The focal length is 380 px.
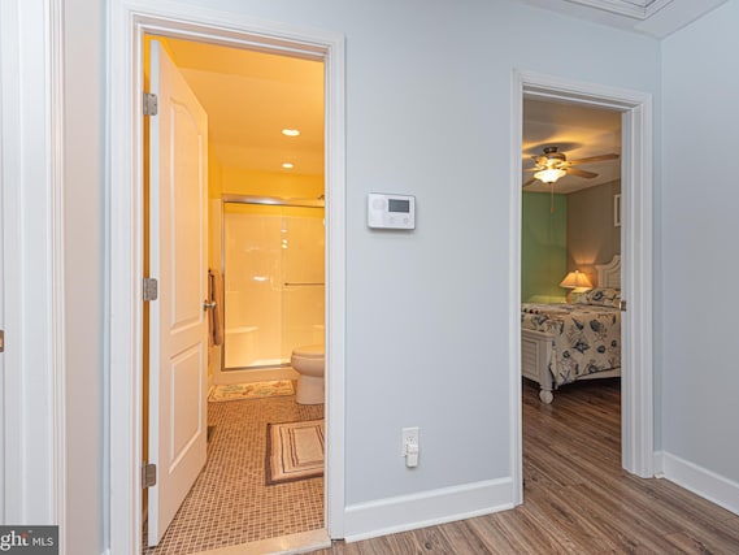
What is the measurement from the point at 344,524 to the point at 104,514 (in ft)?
2.86

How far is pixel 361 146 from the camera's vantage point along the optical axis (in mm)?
1600

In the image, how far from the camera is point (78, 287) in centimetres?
126

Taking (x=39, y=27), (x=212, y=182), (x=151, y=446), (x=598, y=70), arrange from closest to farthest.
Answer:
1. (x=39, y=27)
2. (x=151, y=446)
3. (x=598, y=70)
4. (x=212, y=182)

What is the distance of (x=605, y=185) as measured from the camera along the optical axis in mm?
5634

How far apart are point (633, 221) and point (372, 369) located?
1643mm

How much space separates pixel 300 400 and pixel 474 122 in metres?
2.60

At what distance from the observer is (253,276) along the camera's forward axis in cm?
434

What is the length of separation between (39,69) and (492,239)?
5.45ft

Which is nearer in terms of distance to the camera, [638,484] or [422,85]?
[422,85]

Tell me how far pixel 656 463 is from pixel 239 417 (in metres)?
2.75

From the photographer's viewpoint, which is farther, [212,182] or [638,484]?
[212,182]

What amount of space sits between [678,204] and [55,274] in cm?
270

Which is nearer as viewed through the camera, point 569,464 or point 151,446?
point 151,446

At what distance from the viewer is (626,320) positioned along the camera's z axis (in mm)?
2082

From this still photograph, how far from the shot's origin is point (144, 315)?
1.58m

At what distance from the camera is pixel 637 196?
2.03 metres

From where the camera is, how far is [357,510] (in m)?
1.60

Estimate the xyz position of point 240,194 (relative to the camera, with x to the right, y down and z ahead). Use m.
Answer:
(-1.42, -0.92, 4.33)

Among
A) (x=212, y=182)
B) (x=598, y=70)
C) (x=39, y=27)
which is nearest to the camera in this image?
(x=39, y=27)

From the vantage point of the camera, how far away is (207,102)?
275 cm

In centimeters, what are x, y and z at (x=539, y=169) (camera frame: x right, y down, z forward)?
(184, -116, 408)

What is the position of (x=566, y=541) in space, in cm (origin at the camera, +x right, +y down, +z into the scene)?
(81, 108, 153)
